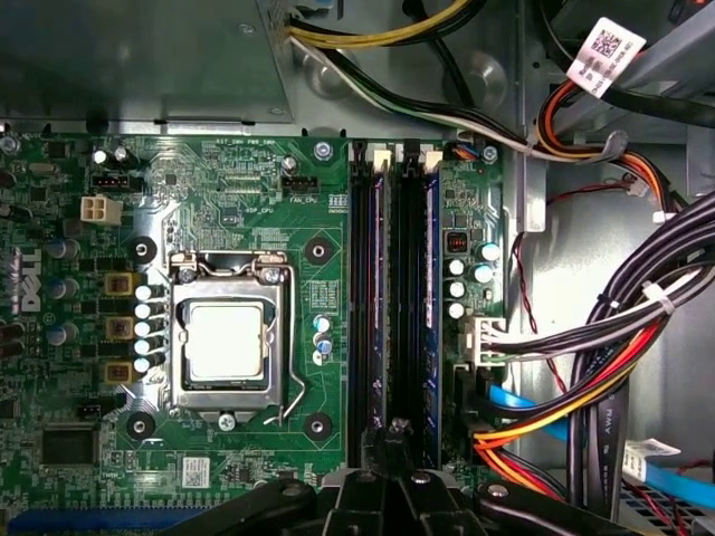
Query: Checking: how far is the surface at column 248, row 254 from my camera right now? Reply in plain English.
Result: About 18.8 cm from the camera.
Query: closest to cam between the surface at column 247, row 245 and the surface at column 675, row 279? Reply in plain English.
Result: The surface at column 675, row 279 is in front.
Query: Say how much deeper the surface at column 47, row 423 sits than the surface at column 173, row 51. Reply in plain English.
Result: 4.7 cm behind.
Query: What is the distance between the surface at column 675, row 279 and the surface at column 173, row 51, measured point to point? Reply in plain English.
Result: Around 17.6 cm.
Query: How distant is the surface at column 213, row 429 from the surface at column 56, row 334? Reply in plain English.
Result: Close to 7.7 cm.
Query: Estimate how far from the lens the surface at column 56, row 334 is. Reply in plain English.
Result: Roughly 18.5 cm.
